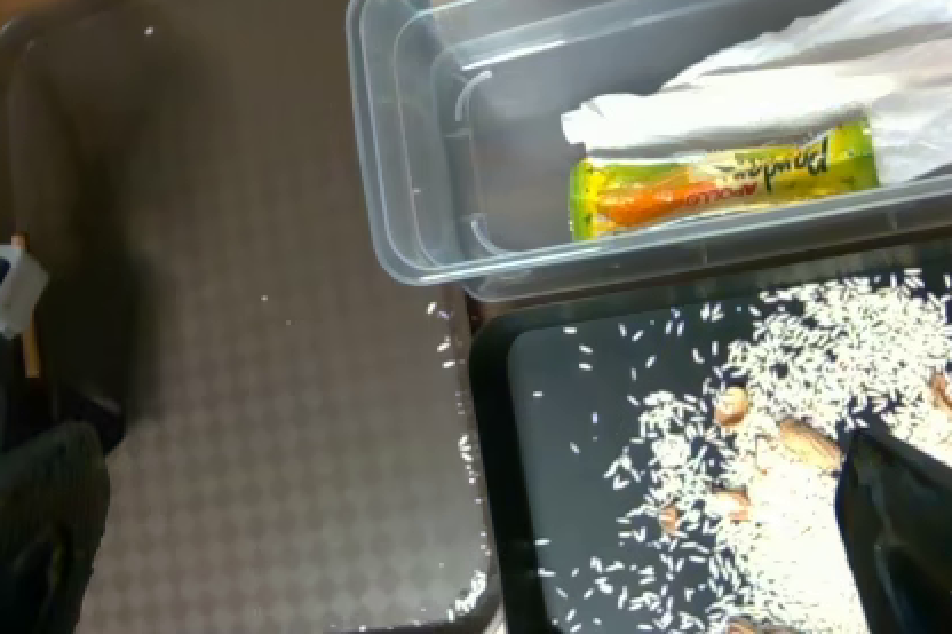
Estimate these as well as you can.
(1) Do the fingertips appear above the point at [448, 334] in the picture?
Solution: no
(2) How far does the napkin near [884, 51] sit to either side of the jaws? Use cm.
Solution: right by 19 cm
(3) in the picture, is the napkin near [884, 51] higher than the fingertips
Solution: yes
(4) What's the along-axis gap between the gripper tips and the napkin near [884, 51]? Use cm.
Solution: 26 cm
